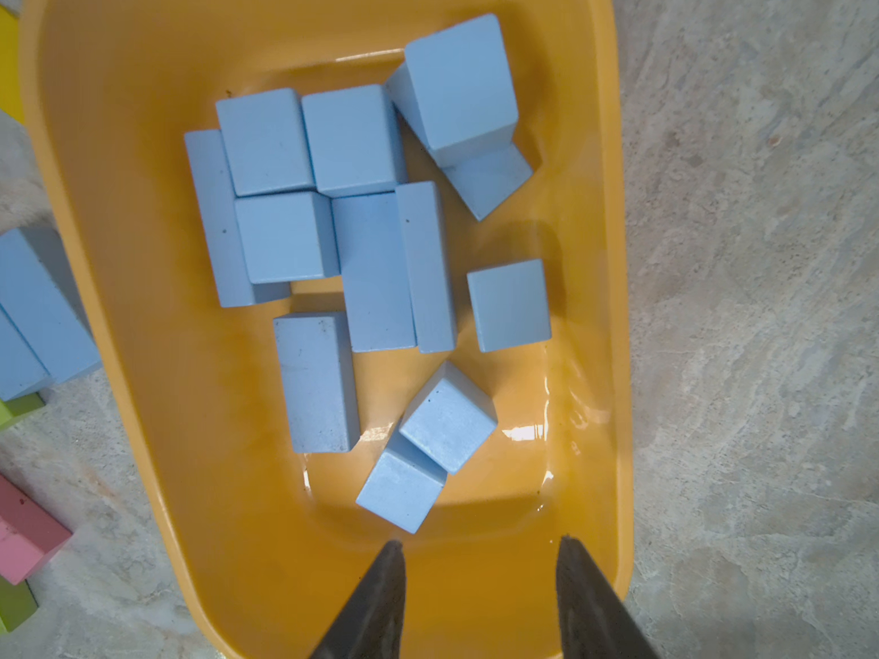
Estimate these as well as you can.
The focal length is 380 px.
Input: Is the yellow tray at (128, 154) inside 40 centimetres of the manipulator's finger tips?
Output: Yes
